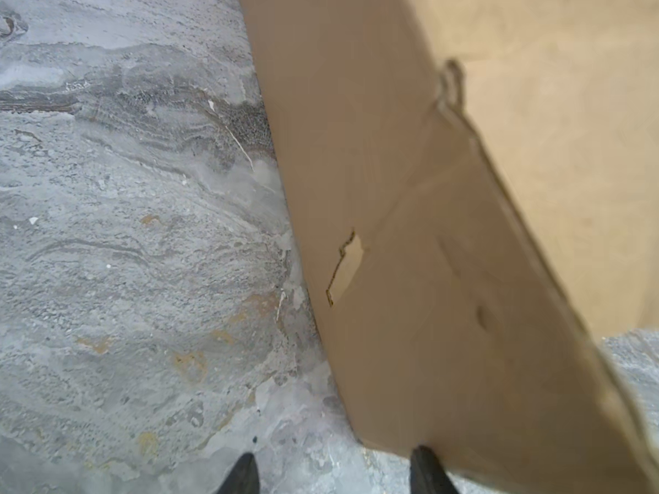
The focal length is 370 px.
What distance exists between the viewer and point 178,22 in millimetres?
251

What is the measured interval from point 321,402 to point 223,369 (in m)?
0.050

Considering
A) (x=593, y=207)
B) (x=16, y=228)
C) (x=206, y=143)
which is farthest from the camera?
(x=206, y=143)

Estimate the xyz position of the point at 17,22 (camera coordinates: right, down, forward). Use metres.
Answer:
(-0.182, -0.123, 0.223)

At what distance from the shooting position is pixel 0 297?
0.167 metres

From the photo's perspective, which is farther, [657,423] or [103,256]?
[657,423]

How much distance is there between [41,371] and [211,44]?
0.202 meters

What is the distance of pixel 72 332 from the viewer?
16.8 cm

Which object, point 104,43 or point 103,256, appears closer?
point 103,256

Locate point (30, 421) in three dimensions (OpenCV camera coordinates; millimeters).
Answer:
(-123, 67, 152)

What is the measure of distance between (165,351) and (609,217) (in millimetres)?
174

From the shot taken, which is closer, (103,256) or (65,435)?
(65,435)

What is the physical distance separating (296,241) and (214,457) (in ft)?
0.346

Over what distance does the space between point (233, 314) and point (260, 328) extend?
0.015m

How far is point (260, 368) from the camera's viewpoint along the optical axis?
0.180 m

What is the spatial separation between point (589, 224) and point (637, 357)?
24.8 cm

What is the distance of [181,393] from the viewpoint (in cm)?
16.8

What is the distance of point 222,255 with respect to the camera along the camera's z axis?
0.646 ft

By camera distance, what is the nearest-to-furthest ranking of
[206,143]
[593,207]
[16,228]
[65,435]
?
[593,207] → [65,435] → [16,228] → [206,143]

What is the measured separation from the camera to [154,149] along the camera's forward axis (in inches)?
8.33

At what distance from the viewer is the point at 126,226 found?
7.53 inches

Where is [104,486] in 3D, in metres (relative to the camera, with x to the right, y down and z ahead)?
(-0.091, 0.091, 0.149)

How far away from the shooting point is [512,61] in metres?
0.050
